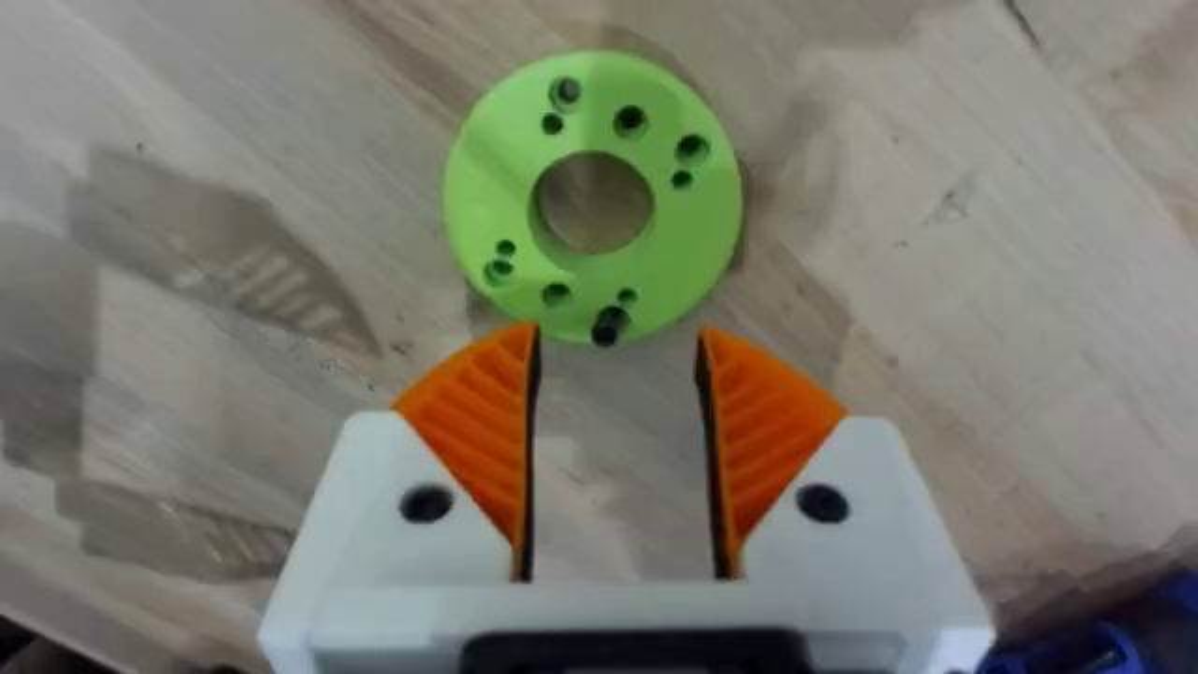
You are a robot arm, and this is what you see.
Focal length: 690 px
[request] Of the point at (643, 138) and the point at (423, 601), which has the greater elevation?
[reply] the point at (423, 601)
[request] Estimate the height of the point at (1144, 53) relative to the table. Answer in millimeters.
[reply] 0 millimetres
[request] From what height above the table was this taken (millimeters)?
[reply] 213 millimetres
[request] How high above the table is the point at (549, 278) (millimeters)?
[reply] 20 millimetres
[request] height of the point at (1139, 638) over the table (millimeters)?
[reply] 25 millimetres
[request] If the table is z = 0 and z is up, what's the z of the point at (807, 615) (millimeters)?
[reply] 153 millimetres
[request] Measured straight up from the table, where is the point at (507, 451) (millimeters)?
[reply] 117 millimetres
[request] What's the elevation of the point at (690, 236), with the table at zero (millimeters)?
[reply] 19 millimetres
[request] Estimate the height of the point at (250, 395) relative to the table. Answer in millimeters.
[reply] 0 millimetres
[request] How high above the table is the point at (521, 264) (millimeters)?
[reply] 21 millimetres
